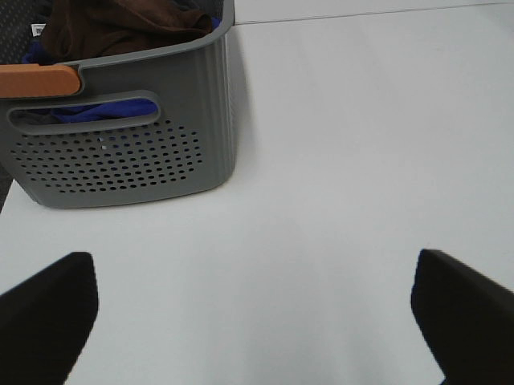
1. What's the sideways correction so the jaws line up with the grey basket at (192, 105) (centimetres)? Tell me briefly.
About 5.2 cm to the left, I think.
2. would 12 cm of forward travel leave the gripper short of the grey basket
Answer yes or no.
Yes
3. Hand frame: the grey basket's up/down offset from the tool axis (centimetres)? Tell me briefly.
0.6 cm up in the wrist view.
